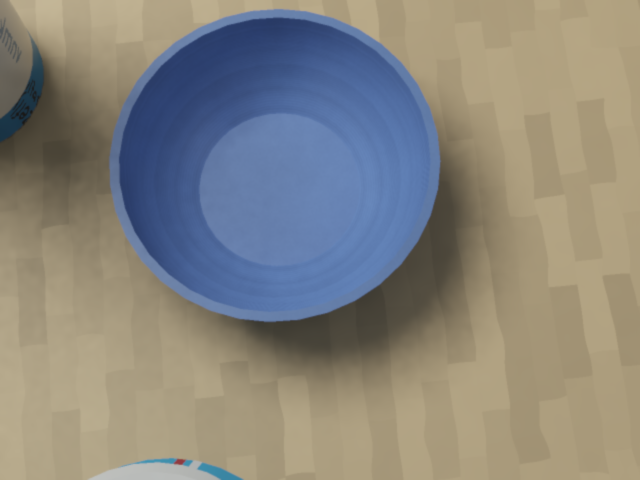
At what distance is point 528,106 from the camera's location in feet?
1.29

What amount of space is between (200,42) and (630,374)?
0.17 m

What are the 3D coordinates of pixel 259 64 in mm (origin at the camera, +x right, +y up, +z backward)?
(-20, 59, -384)

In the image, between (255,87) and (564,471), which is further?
(255,87)

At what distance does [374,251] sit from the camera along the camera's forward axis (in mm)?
366

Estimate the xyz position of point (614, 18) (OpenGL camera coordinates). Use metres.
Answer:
(0.103, 0.078, -0.403)

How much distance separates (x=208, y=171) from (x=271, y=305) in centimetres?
5.7

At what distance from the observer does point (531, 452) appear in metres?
0.36

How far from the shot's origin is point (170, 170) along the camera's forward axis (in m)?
0.38

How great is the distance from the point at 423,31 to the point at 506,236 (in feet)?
0.26

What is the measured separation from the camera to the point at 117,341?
37.6cm

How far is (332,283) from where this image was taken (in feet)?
1.19

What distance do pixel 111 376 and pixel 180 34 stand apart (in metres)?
0.12

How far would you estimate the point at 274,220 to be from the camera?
1.251 feet

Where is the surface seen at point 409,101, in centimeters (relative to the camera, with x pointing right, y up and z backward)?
(2.8, 4.4, -36.5)

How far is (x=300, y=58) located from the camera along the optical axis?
0.38m

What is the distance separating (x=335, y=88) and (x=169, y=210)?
6.9 centimetres

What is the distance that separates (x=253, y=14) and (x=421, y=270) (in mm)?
100

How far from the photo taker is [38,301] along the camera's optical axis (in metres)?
0.38
